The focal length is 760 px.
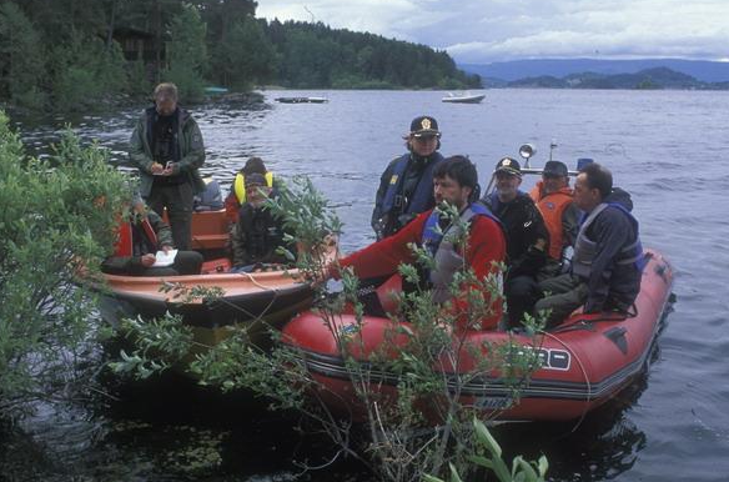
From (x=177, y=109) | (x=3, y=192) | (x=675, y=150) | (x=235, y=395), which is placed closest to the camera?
(x=3, y=192)

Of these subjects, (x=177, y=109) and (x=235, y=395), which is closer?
(x=235, y=395)

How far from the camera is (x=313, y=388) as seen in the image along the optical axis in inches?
205

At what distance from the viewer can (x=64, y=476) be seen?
471cm

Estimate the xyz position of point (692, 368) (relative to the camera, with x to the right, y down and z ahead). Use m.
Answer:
(3.19, 1.25, 7.54)

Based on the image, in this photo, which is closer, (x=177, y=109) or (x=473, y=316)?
(x=473, y=316)

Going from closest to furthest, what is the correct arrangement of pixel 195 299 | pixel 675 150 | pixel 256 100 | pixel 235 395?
1. pixel 195 299
2. pixel 235 395
3. pixel 675 150
4. pixel 256 100

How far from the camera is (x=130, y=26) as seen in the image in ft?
207

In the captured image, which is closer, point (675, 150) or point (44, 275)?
point (44, 275)

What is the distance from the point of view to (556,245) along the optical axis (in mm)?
8075

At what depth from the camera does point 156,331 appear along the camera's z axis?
458cm

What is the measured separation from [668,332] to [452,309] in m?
5.19

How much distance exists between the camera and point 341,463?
17.0 feet

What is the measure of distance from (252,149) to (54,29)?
101 ft

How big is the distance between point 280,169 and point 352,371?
65.2 ft

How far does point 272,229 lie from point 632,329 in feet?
10.5

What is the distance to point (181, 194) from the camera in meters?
7.93

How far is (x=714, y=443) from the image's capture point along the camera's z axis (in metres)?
5.98

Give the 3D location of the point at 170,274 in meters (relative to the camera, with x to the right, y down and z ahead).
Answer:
(-1.75, 0.30, 6.79)

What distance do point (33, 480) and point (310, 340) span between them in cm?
197

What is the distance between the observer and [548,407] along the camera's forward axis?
543cm

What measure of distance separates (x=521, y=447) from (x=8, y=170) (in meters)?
4.00

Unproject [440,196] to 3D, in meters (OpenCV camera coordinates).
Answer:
(0.48, -0.28, 4.91)
